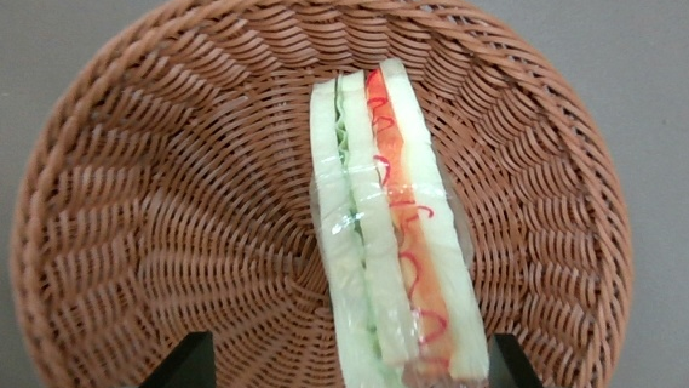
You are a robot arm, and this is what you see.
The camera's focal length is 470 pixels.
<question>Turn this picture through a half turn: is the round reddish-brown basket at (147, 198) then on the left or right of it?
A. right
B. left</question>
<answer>A</answer>
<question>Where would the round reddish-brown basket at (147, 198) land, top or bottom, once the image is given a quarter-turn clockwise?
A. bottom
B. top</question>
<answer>B</answer>
